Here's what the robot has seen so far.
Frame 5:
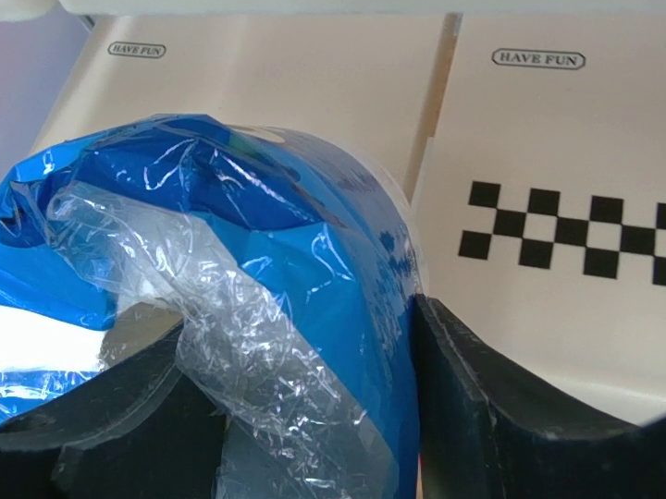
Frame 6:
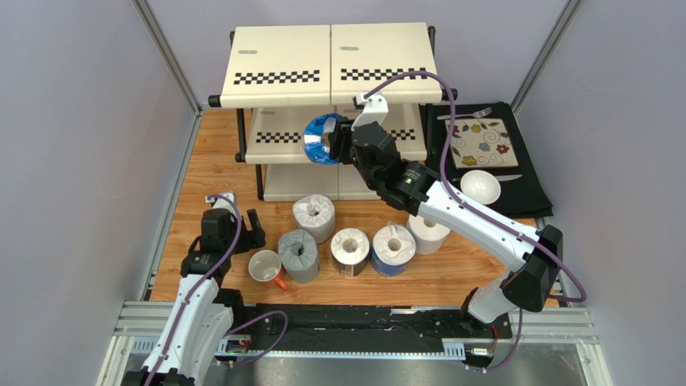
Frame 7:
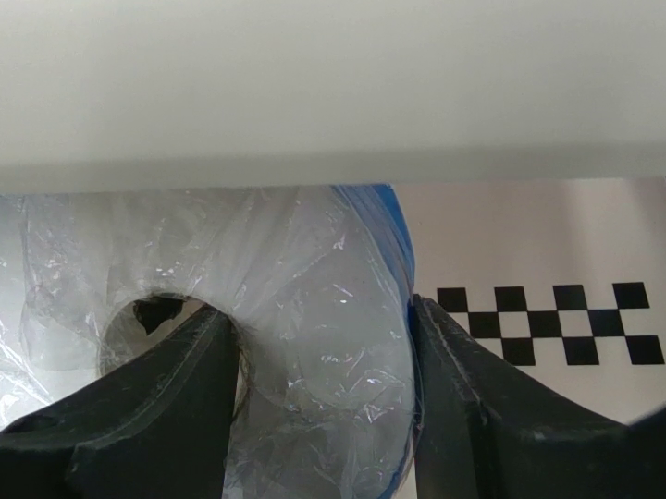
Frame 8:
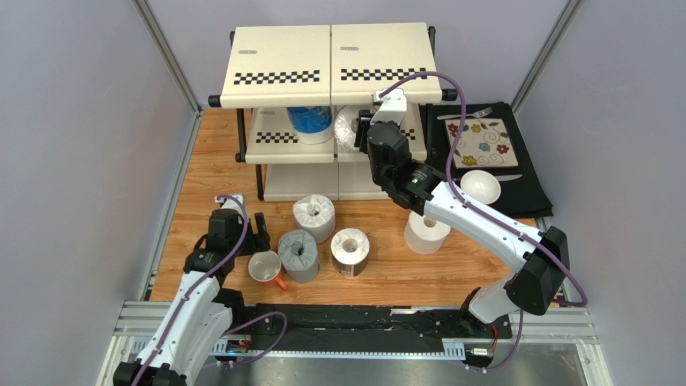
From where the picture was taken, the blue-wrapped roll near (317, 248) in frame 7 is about 12.1 cm away.
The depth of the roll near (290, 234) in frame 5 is 11.2 cm.
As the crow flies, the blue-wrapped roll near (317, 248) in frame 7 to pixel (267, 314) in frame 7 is 1.8 cm.
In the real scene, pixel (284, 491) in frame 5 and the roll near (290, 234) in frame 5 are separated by 4.9 cm, point to point.
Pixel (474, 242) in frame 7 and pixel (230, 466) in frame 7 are 17.3 cm apart.
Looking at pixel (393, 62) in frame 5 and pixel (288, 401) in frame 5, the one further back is pixel (393, 62) in frame 5.
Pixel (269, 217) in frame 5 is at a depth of 11.2 cm.
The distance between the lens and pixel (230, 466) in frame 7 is 13.1 cm.
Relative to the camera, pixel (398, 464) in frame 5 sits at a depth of 11.3 cm.
